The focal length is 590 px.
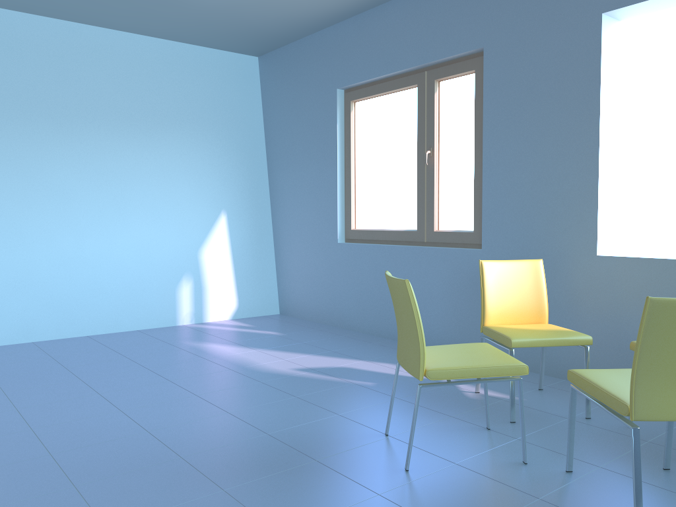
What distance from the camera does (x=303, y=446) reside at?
7.76 ft

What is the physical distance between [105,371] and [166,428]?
1.17m

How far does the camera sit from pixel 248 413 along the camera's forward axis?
9.08 feet

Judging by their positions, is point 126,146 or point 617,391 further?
point 126,146

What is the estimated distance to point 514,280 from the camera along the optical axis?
9.92ft

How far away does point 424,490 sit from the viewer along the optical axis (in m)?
1.98

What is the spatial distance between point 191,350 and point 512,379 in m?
2.56

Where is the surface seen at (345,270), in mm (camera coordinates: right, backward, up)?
(62, -4814, -138)

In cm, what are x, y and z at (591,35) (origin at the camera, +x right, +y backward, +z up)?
(134, -310, 116)

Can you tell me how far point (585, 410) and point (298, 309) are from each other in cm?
310

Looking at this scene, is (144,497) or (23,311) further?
(23,311)

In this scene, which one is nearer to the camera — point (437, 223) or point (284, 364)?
point (284, 364)

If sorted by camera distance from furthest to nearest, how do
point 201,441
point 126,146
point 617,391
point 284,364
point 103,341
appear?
1. point 126,146
2. point 103,341
3. point 284,364
4. point 201,441
5. point 617,391

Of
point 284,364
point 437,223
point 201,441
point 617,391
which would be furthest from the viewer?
point 437,223

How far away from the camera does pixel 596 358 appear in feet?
10.3

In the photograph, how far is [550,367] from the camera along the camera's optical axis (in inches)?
133

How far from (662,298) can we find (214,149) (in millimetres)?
4400

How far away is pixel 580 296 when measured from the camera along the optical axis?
10.5 feet

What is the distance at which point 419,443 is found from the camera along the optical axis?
239cm

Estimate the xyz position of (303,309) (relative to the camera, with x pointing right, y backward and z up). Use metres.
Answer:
(-0.31, -5.32, -0.51)

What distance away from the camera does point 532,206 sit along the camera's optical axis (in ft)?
11.2

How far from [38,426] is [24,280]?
2.09m

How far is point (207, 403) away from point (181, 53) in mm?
3518
